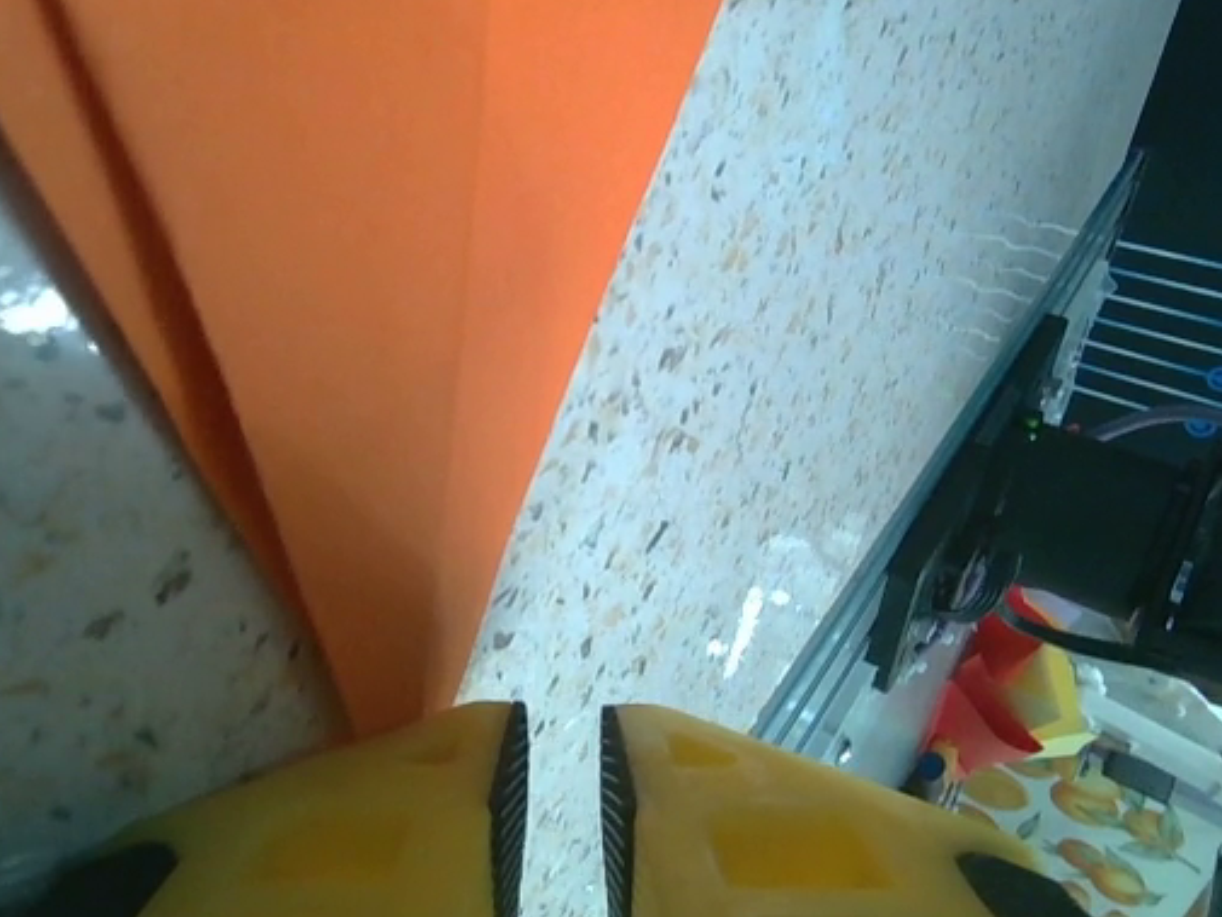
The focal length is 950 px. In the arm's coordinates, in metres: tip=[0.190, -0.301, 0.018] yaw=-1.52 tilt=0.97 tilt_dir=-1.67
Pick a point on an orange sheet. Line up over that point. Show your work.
Orange sheet: at (381, 54)
Going straight down, the gripper lands at: (468, 691)
Gap right in the picture: about -0.005 m
Gap up in the picture: about 0.066 m
Picture right, in the arm's axes = (cos(yaw), sin(yaw)) = (cos(-1.52), sin(-1.52)) = (0.051, -0.999)
Picture up, in the arm's axes = (-sin(yaw), cos(yaw)) = (0.999, 0.051)
Move = gap right * picture right + gap up * picture up = -0.005 * (0.051, -0.999) + 0.066 * (0.999, 0.051) = (0.066, 0.008) m
Target = tip + move = (0.190, -0.301) + (0.066, 0.008) = (0.256, -0.293) m
Distance to move = sqrt(0.066^2 + 0.008^2) = 0.066 m
Lined up before the move (within 0.02 m)? 0.066 >= 0.02, so no
